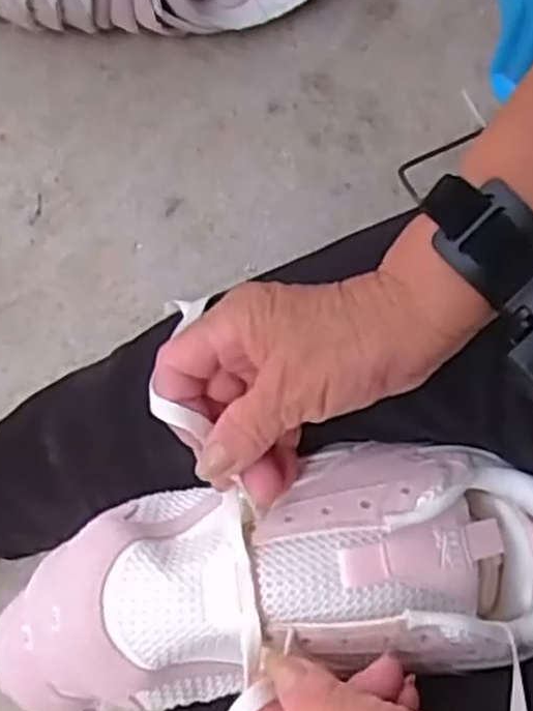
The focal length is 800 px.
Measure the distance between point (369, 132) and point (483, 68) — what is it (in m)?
0.16

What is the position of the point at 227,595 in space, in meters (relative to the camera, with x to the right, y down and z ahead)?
(-0.015, 0.096, 0.345)

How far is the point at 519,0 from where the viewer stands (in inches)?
27.37

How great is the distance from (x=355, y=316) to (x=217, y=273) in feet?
1.57

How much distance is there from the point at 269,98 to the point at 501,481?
0.56 meters

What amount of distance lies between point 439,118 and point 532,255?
0.54 metres

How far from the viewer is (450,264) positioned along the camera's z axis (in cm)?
29.6

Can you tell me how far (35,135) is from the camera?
0.82 metres

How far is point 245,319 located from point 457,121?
1.831 ft

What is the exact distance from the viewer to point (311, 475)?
14.69 inches

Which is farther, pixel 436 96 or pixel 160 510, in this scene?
pixel 436 96

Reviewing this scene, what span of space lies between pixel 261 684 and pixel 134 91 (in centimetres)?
65.1

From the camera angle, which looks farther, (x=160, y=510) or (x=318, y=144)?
(x=318, y=144)

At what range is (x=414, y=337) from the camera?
1.001 feet

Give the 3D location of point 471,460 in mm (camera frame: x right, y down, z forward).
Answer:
(96, 47, 375)

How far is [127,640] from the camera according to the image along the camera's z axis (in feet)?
1.14

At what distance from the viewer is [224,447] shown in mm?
334

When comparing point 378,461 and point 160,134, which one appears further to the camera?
point 160,134

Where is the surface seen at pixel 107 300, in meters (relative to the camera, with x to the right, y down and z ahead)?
(-0.150, -0.055, 0.775)

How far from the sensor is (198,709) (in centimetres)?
38.2

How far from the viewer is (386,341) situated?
1.005ft
